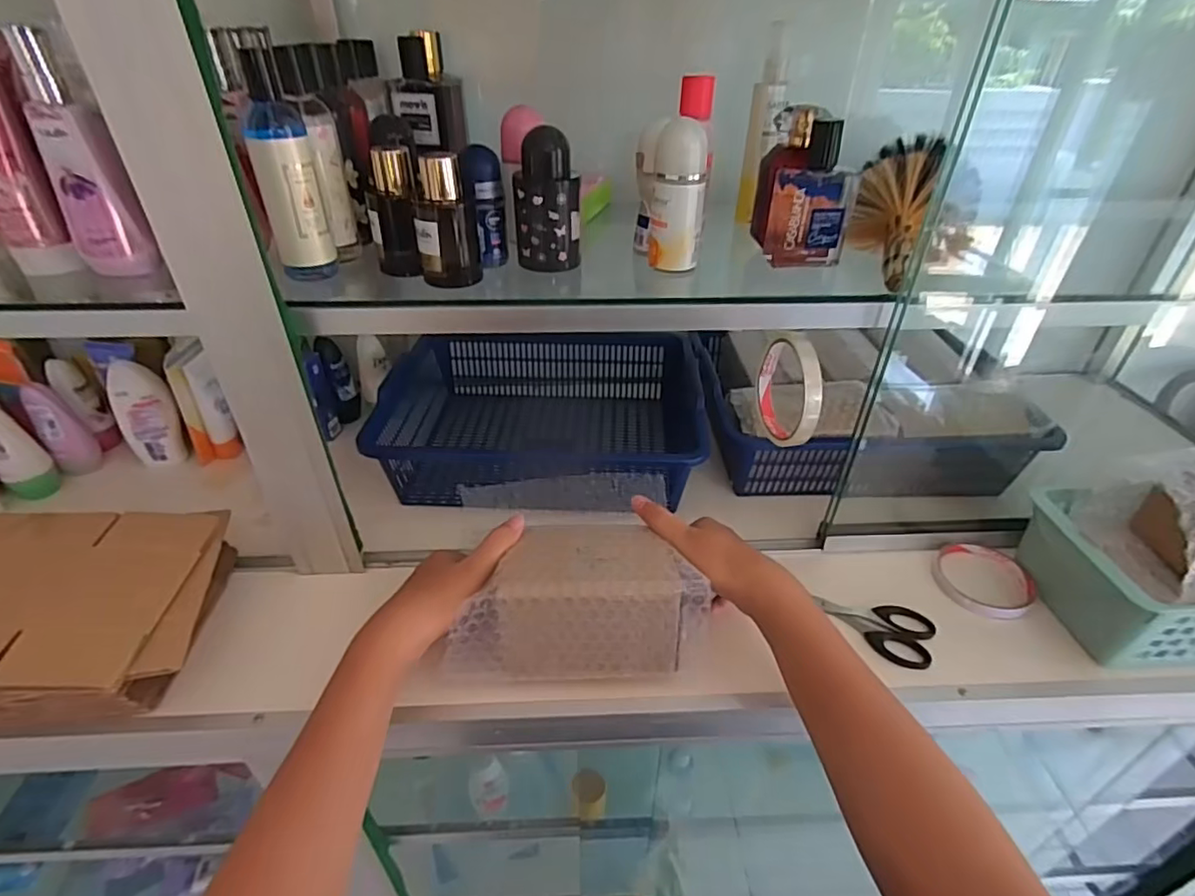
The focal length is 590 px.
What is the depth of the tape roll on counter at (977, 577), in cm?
53.7
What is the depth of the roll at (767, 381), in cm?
47.9
